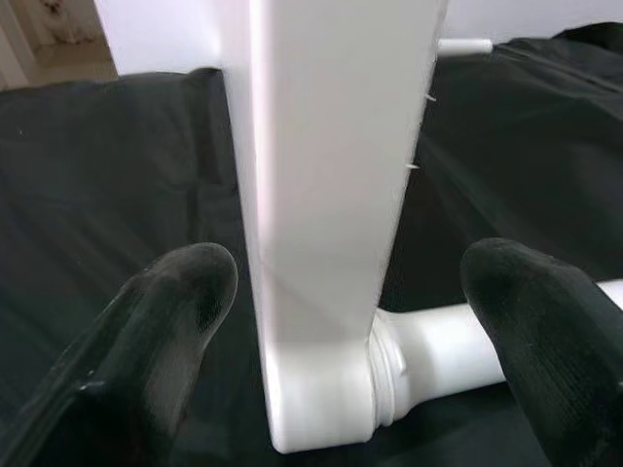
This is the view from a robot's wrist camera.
1. Find out if the spot at (327, 27) is farther than 4 cm from the camera
a: Yes
b: No
a: Yes
2. How far back from the lens is the spot at (9, 324)?
a: 19.3 cm
b: 76.3 cm
c: 38.4 cm
a: 19.3 cm
3. Taking depth into account, what's the distance between the spot at (128, 114) and the spot at (9, 324)?
a: 18.0 cm
b: 27.0 cm
c: 40.5 cm
d: 12.0 cm
b: 27.0 cm
4. Distance, the spot at (567, 97) to the spot at (290, 150)?
a: 71.2 cm
b: 102.7 cm
c: 148.3 cm
d: 49.3 cm
d: 49.3 cm
5. What's the depth of the spot at (290, 150) in this frame?
a: 15.9 cm
b: 9.4 cm
b: 9.4 cm
